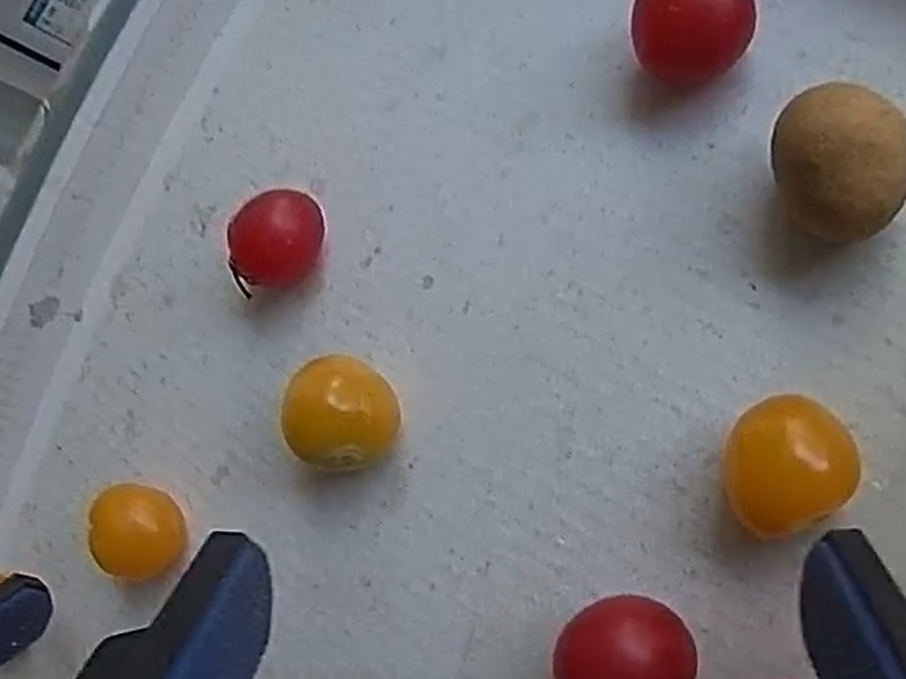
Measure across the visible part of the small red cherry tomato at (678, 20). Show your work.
Physical size ≈ 2.2 cm
Opposite edges: (630, 20), (756, 20)
Apparent size = 756 - 630 = 126 px
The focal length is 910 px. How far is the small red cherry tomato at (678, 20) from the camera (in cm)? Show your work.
Depth = focal length * physical size / apparent size = 910 * 2.2 / 126 = 15.9 cm
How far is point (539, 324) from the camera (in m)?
0.168
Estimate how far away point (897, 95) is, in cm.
15.2
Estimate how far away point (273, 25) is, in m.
0.212
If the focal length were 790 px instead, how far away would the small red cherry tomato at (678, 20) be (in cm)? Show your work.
Depth = focal length * physical size / apparent size = 790 * 2.2 / 126 = 13.8 cm
